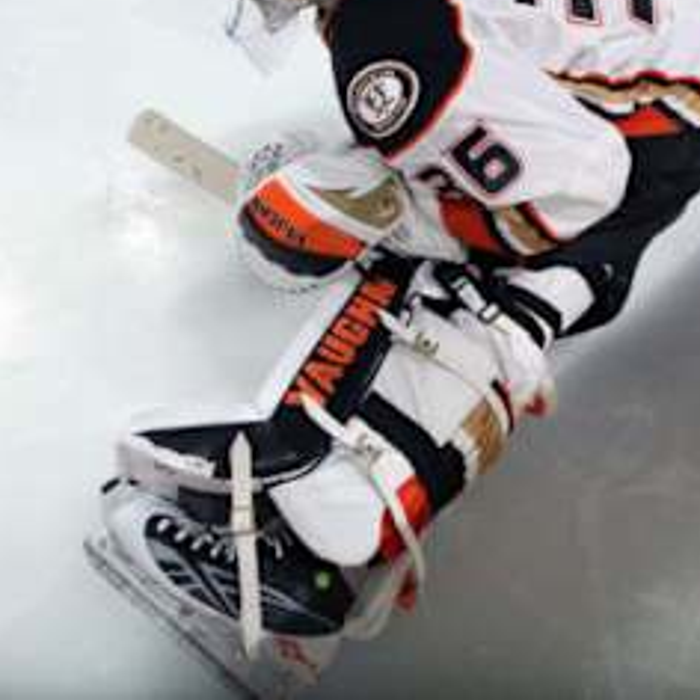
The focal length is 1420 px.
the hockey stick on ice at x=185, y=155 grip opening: 0.08 m.
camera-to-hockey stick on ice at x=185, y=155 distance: 2.77 m.
